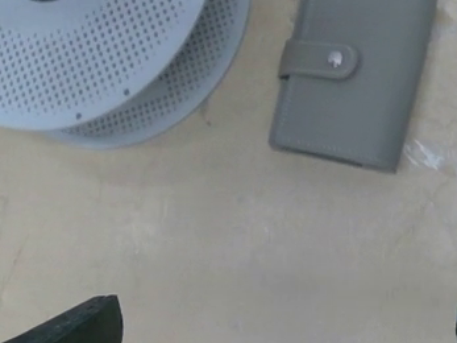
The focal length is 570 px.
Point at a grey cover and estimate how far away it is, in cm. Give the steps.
Location: (356, 50)
Edges: (284, 53), (417, 83)
Size in pixels = sqrt((417 - 284)^2 + (83 - 53)^2) = 136 px
Physical size: about 7.8 cm
Distance = focal length * physical size / size in pixels = 570 * 7.8 / 136 = 32.7 cm
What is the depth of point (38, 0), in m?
0.332
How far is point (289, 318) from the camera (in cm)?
34.6
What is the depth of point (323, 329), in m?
0.342
